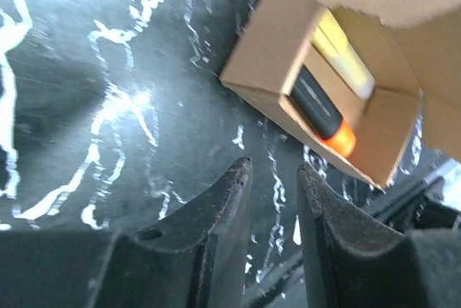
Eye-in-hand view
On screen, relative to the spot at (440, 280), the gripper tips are higher.
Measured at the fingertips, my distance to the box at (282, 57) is 0.07 meters.
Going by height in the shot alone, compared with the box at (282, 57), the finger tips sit lower.
